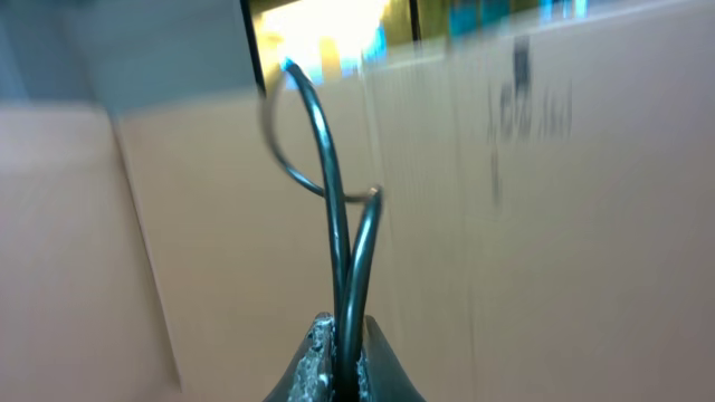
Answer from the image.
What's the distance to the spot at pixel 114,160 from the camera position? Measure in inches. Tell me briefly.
In camera coordinates, the spot at pixel 114,160 has a depth of 39.6 in.
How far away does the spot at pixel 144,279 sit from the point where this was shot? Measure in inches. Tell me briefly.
From the lens, the spot at pixel 144,279 is about 41.0 in away.
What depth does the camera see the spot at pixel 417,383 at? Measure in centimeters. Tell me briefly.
Along the camera's viewing axis, the spot at pixel 417,383 is 69.8 cm out.
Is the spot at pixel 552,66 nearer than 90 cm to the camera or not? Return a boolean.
true
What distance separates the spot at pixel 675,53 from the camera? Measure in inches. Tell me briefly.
The z-distance from the camera to the spot at pixel 675,53 is 16.8 in.
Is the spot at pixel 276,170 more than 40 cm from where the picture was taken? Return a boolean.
true
